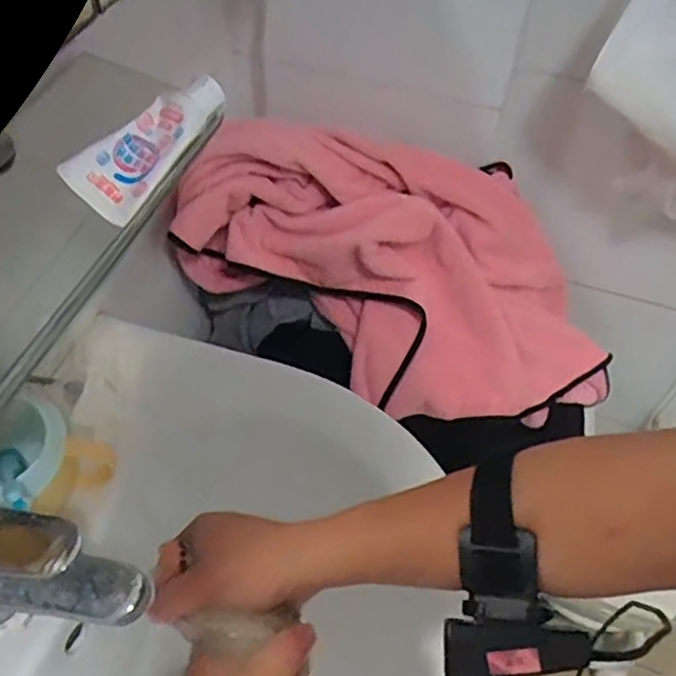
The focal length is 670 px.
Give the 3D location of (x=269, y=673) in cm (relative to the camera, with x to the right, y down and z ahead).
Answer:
(-3.4, 16.7, 33.4)

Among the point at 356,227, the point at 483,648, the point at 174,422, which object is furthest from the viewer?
the point at 356,227

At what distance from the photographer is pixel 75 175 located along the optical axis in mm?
411

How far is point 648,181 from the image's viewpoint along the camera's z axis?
0.68m

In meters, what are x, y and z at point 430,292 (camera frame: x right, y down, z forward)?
(0.093, -0.046, 0.677)

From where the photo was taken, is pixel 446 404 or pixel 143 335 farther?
pixel 446 404

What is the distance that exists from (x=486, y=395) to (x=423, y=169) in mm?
241

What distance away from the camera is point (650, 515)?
11.38 inches

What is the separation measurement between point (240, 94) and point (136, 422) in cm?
36.7

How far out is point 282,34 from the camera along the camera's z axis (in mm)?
679

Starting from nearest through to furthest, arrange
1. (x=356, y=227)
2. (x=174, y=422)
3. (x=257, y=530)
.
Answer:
(x=257, y=530)
(x=174, y=422)
(x=356, y=227)

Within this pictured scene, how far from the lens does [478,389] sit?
0.70 metres

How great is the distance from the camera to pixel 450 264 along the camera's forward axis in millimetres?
677

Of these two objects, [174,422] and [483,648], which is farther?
[174,422]

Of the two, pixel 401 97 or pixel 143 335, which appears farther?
pixel 401 97

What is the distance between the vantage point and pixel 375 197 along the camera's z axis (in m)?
0.65

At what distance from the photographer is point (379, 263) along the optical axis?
66.6 cm

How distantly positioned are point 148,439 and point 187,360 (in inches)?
2.93

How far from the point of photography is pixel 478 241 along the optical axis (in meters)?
0.71

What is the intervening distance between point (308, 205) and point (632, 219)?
37.1 cm

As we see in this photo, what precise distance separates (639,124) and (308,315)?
15.09 inches

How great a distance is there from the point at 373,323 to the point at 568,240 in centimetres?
32.6

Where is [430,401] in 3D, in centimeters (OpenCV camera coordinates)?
(9.7, 6.7, 70.4)
